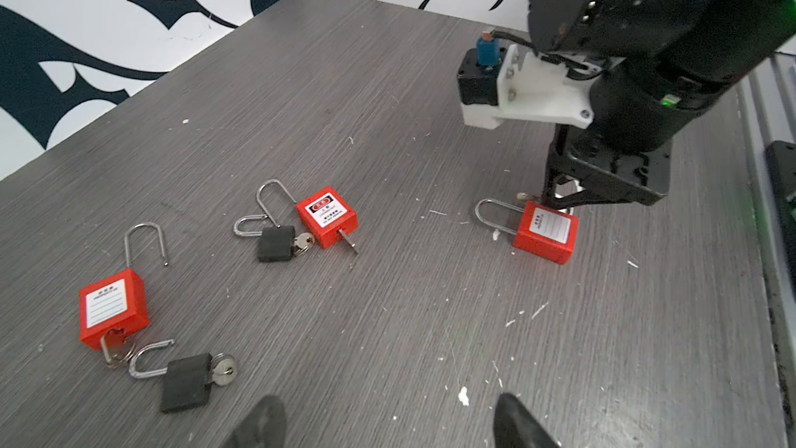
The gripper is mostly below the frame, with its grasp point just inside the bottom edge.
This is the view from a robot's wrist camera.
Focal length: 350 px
Lateral shift needed to align the end effector with the lock at (546, 235)?
Options: right 0.141 m | left 0.141 m
right 0.141 m
Compute the depth of the lock at (546, 235) in camera coordinates.
Options: 0.641 m | 1.360 m | 0.302 m | 0.142 m
0.302 m
